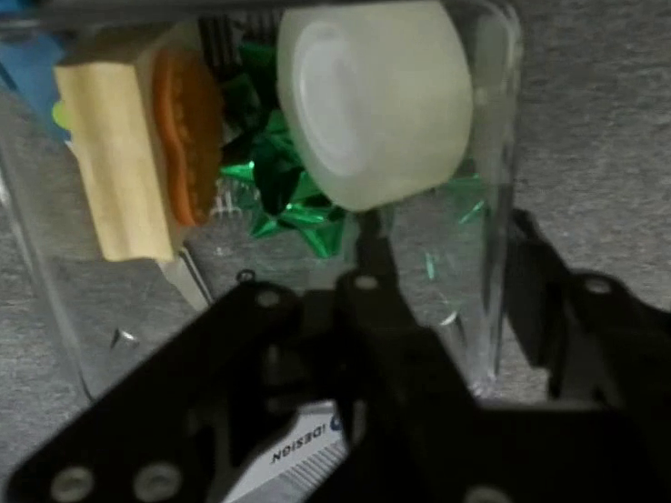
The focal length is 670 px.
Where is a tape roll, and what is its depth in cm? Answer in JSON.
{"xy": [400, 104], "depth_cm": 14.0}
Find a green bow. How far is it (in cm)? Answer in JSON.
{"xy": [308, 222], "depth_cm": 20.4}
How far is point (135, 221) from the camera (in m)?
0.161
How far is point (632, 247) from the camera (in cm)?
23.1
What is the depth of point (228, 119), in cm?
19.8
